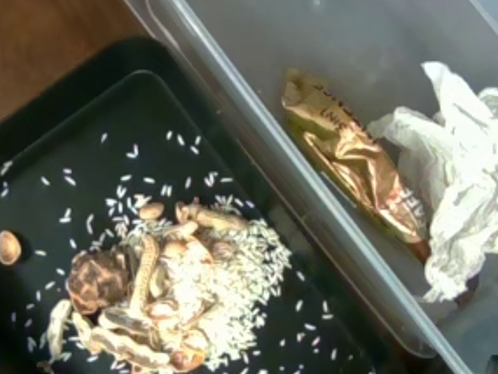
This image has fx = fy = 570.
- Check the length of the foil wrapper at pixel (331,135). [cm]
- 12.5 cm.
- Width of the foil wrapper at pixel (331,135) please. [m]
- 0.033 m.
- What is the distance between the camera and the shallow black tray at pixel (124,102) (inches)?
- 14.3 in.
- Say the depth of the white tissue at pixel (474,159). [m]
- 0.313 m.
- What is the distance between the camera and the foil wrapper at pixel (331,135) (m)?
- 0.333 m.
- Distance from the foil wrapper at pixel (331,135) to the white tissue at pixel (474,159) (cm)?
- 7.9 cm.
